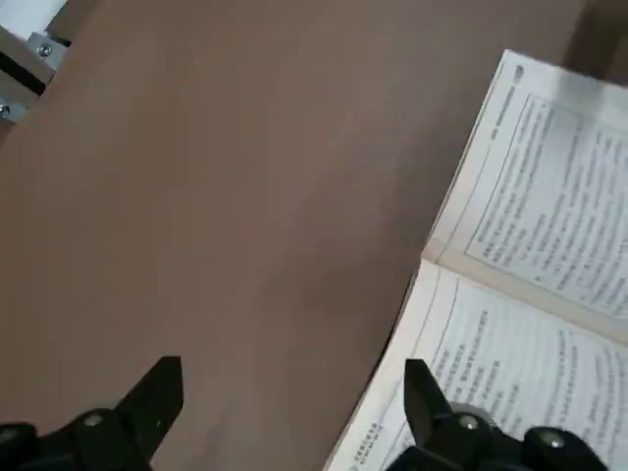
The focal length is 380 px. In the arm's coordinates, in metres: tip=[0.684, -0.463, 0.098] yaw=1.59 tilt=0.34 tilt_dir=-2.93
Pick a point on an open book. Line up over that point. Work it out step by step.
Open book: pixel (530, 286)
Going straight down, the gripper lands at: (315, 347)
Error right in the image: about 0.135 m
Error up in the image: about 0.038 m
Image right, in the arm's axes = (cos(yaw), sin(yaw)) = (cos(1.59), sin(1.59)) = (-0.019, 1.000)
Image up, in the arm's axes = (-sin(yaw), cos(yaw)) = (-1.000, -0.019)
Move = error right * image right + error up * image up = 0.135 * (-0.019, 1.000) + 0.038 * (-1.000, -0.019) = (-0.041, 0.134) m
New position = tip + move = (0.684, -0.463) + (-0.041, 0.134) = (0.643, -0.329) m
Distance to move = sqrt((-0.041)^2 + 0.134^2) = 0.140 m
Lined up before the move (within 0.02 m)? 0.140 >= 0.02, so no
